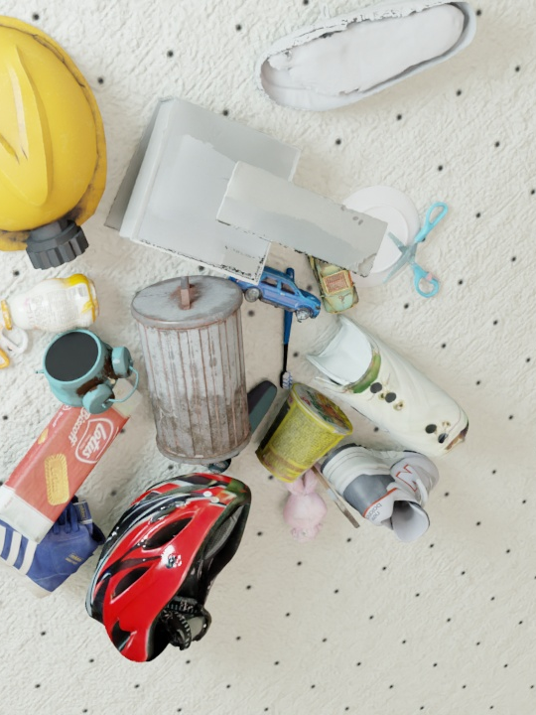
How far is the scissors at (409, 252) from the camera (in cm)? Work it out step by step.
Opposite edges: (434, 202), (425, 298)
Physical span parallel to the image plane ≈ 12.5 cm
Span in the image = √((434 − 425)² + (298 − 202)²) = 96 px
Focal length ≈ 910 px
Depth = focal length × physical span / span in the image = 910 × 12.5 / 96 = 118.5 cm
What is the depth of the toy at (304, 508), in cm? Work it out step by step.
Opposite edges: (296, 479), (310, 538)
Physical span parallel to the image plane ≈ 8.6 cm
Span in the image = √((310 − 296)² + (538 − 479)²) = 61 px
Depth = focal length × physical span / span in the image = 910 × 8.6 / 61 = 128.3 cm
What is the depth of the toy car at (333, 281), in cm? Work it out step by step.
Opposite edges: (316, 257), (334, 313)
Physical span parallel to the image plane ≈ 7.4 cm
Span in the image = √((334 − 316)² + (313 − 257)²) = 59 px
Depth = focal length × physical span / span in the image = 910 × 7.4 / 59 = 114.1 cm
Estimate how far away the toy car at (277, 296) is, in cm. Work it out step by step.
Opposite edges: (234, 279), (319, 313)
Physical span parallel to the image plane ≈ 11.2 cm
Span in the image = √((319 − 234)² + (313 − 279)²) = 92 px
Depth = focal length × physical span / span in the image = 910 × 11.2 / 92 = 110.8 cm
